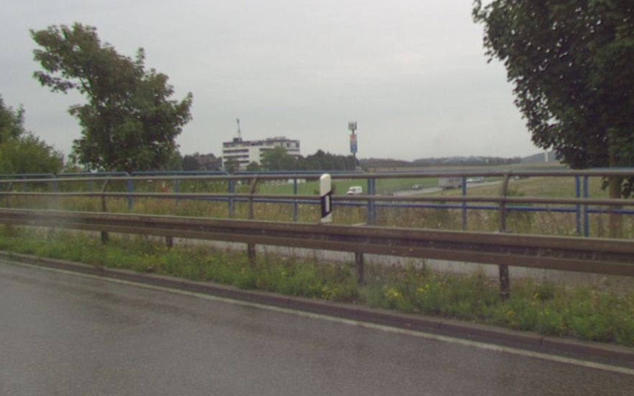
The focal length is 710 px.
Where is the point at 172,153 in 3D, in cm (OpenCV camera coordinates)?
(-481, -147, 2454)

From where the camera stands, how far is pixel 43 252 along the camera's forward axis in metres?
12.7

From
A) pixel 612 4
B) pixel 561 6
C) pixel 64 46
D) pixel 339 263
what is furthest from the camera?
pixel 64 46

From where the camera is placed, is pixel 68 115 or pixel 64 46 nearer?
pixel 64 46

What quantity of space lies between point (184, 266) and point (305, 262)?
202 cm

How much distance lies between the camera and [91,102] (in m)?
26.1

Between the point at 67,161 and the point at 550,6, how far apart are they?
22.5m

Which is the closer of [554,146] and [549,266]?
[549,266]

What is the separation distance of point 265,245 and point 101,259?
336 centimetres

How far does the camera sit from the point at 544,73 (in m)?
12.1

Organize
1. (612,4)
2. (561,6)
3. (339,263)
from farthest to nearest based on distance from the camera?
(561,6) → (612,4) → (339,263)

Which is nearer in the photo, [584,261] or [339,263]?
[584,261]

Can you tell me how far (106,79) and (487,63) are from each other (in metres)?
14.5

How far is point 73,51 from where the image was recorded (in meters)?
23.0

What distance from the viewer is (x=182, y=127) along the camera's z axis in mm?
25048

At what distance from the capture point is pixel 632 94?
36.1ft

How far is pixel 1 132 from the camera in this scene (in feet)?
111

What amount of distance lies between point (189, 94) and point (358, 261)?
1664 centimetres

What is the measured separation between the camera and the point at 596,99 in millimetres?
11902

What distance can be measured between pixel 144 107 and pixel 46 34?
12.3 ft

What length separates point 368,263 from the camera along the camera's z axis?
8.66m

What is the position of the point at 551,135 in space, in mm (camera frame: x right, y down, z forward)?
(4014, -1024, 11857)

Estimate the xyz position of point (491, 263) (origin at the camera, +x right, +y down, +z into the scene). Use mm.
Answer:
(1663, 597, 6672)
